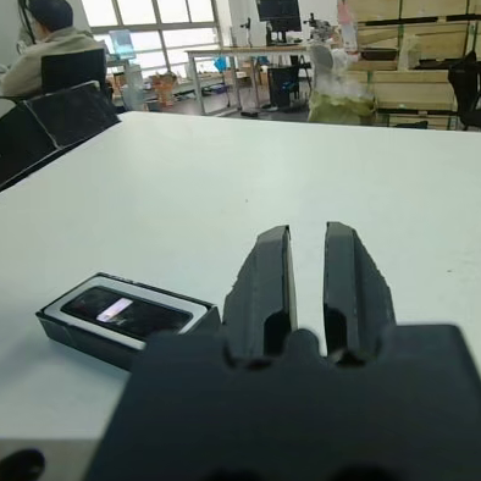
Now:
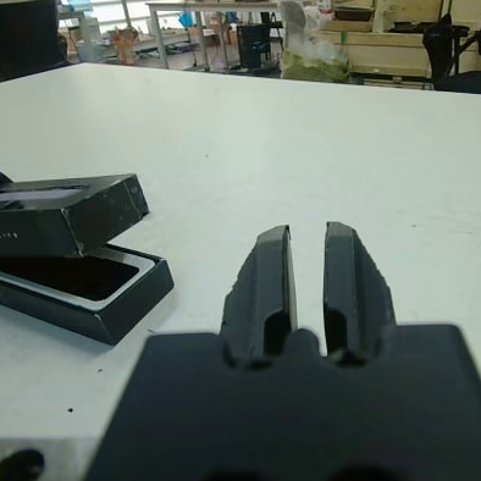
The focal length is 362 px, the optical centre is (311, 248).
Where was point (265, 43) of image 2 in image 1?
[294, 83]
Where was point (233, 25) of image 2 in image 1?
[264, 67]
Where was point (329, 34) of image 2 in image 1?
[355, 74]
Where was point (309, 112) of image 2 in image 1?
[341, 156]
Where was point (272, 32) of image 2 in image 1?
[301, 72]
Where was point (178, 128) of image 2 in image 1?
[220, 174]
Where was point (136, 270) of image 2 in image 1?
[190, 315]
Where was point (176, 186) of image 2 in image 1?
[220, 231]
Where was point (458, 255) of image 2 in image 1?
out of view
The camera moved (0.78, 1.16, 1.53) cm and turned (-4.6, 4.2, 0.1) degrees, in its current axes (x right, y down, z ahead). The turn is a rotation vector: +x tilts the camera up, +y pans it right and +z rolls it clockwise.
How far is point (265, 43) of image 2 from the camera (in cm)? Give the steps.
In image 1: (294, 83)
Lens distortion: small
Without the rotation = (294, 83) rotated by (4.6, -4.2, -0.1) degrees = (266, 45)
Parallax in y = 45 - 43 = 2 px, too small to triangulate
Estimated depth ≈ 358.9 cm
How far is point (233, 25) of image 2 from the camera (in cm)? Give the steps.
In image 1: (264, 67)
Lens distortion: small
Without the rotation = (264, 67) rotated by (4.6, -4.2, -0.1) degrees = (234, 27)
Parallax in y = 27 - 25 = 2 px, too small to triangulate
Estimated depth ≈ 373.8 cm
